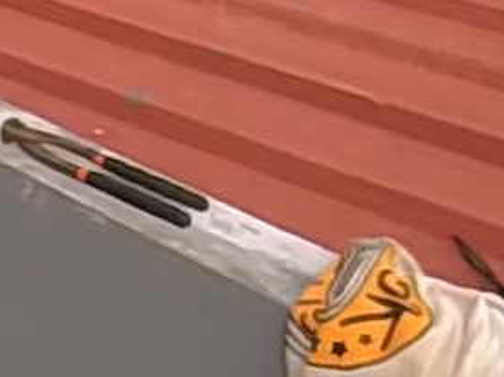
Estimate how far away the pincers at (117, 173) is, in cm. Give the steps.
Endpoints: (4, 120), (205, 213)
Actual size ≈ 21.4 cm
Size in the image = √((205 − 4)² + (213 − 120)²) = 221 px
Focal length ≈ 1150 px
Depth = focal length × actual size / size in the image = 1150 × 21.4 / 221 = 111.4 cm
